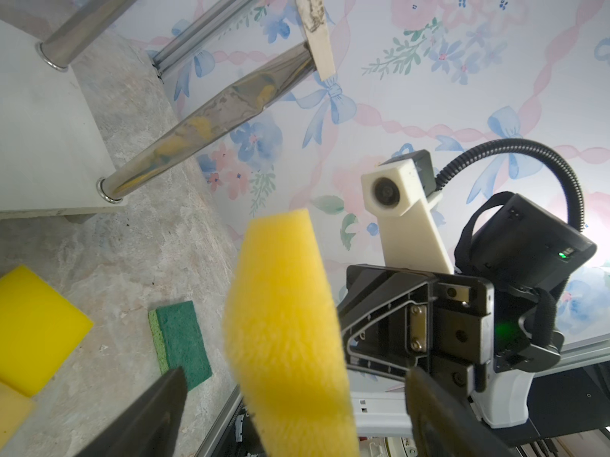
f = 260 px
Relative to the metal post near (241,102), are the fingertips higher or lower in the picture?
lower
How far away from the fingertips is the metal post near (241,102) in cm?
23.5 cm
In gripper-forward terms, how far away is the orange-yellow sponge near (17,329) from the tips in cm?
10.3 cm
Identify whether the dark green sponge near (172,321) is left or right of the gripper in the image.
left
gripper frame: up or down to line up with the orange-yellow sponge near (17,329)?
down
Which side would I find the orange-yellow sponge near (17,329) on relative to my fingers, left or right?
left
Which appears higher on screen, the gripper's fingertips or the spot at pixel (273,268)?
the spot at pixel (273,268)
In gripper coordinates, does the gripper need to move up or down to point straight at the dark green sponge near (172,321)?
down
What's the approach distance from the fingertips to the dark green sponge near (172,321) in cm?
22.2 cm
